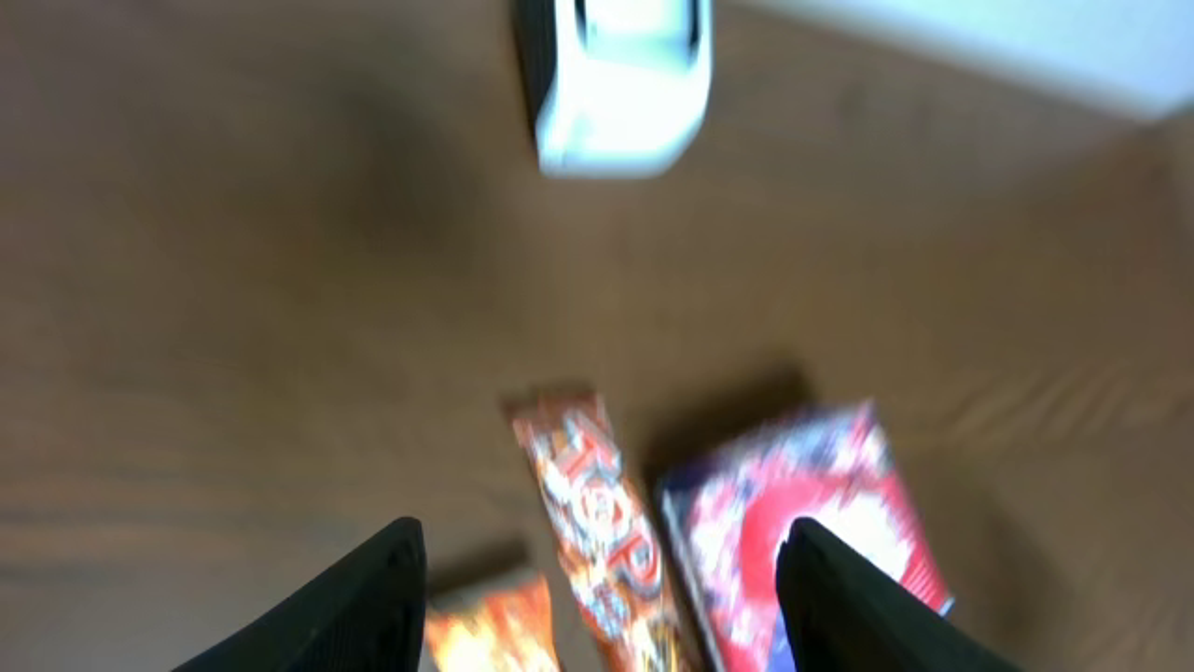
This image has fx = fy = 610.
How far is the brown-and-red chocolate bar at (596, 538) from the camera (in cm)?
28.8
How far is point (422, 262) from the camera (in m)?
0.292
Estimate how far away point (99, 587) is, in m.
0.216
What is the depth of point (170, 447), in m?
0.234
